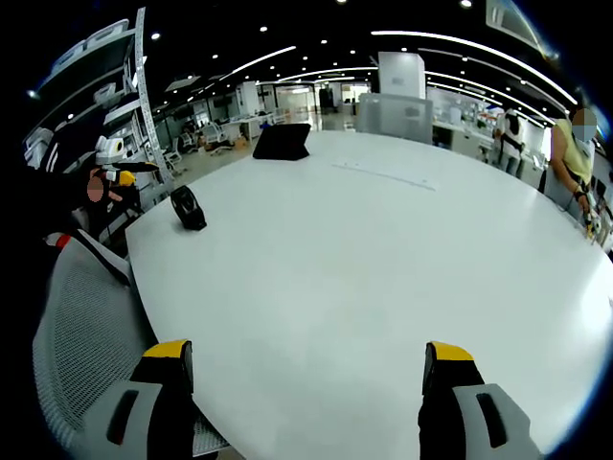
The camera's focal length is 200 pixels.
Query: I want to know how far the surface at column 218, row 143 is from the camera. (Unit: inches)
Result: 152.5 in.
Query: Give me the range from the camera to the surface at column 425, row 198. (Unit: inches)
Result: 14.5 in.
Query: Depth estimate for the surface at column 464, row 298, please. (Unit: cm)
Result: 19.5 cm.
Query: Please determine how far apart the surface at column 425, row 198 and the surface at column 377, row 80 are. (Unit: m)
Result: 4.973 m.
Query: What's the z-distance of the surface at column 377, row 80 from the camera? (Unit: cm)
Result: 338.0 cm.
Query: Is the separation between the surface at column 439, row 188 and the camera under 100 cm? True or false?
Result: True.
